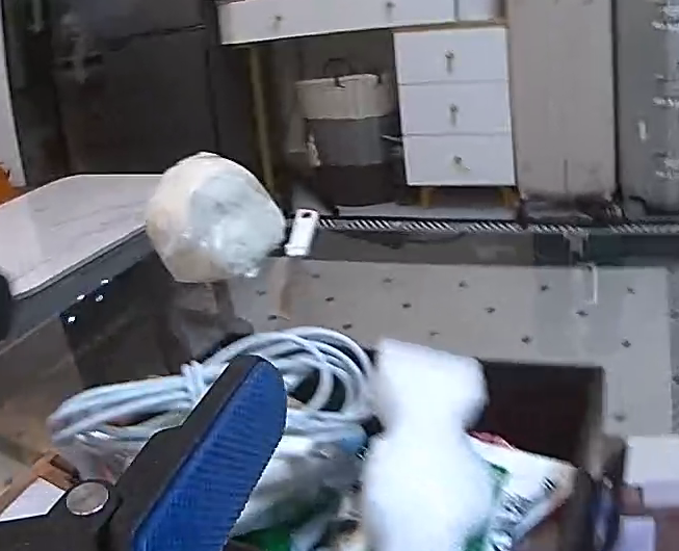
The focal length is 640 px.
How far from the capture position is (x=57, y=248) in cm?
100.5

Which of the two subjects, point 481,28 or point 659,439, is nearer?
point 659,439

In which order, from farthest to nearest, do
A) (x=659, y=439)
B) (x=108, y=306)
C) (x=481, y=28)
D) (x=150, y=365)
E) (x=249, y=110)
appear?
1. (x=249, y=110)
2. (x=481, y=28)
3. (x=108, y=306)
4. (x=150, y=365)
5. (x=659, y=439)

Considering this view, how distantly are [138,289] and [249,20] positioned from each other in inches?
63.70

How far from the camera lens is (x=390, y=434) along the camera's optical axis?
205 mm

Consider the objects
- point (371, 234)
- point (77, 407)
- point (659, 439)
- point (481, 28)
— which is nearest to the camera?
point (77, 407)

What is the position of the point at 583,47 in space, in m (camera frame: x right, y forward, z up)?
(0.636, 1.535, 0.611)

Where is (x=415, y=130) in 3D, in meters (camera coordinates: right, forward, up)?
(0.223, 1.877, 0.433)

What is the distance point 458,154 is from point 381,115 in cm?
29.0

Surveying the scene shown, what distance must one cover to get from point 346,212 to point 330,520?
1911 millimetres

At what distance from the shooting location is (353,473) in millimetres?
241

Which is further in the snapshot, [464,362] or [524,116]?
[524,116]

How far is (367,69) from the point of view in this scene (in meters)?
2.074

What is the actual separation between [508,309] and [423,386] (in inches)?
10.01

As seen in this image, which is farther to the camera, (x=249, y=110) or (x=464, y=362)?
(x=249, y=110)

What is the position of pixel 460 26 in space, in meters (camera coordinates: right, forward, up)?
(0.320, 1.683, 0.700)

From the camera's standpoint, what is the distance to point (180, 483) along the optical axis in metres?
0.084

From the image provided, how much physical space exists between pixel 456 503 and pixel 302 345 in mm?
89

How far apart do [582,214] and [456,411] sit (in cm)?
167.7

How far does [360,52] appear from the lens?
6.901 ft

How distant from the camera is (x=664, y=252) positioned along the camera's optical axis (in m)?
0.482

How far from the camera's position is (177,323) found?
1.646 feet

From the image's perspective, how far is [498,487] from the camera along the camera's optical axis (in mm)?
208
